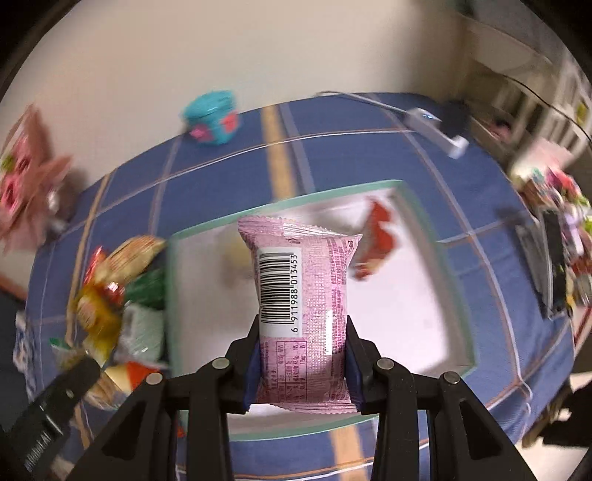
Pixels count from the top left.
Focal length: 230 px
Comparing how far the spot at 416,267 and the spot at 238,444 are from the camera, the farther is the spot at 416,267.
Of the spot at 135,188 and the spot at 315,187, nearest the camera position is the spot at 315,187.
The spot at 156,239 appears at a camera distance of 10 inches.
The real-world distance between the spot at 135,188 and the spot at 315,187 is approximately 14 inches.
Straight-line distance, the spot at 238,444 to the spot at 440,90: 31 inches.
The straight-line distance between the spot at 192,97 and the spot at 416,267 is 20 inches.
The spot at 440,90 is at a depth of 15 inches.
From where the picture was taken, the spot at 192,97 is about 13 inches away.
